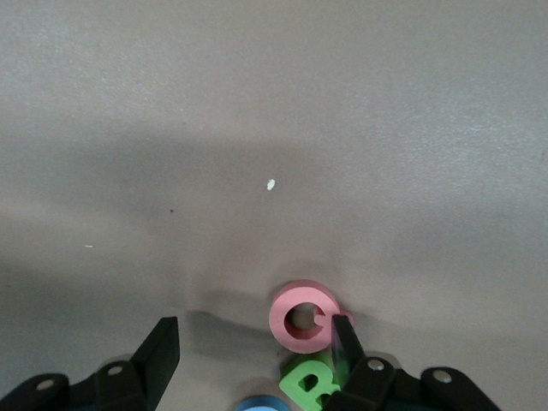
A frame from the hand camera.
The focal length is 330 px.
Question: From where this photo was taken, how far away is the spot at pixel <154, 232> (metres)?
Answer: 0.156 meters

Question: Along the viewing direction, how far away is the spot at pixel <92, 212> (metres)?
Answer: 0.157 meters

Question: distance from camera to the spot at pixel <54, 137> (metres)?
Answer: 0.152 meters

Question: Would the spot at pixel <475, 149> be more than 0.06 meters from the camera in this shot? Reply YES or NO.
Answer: YES

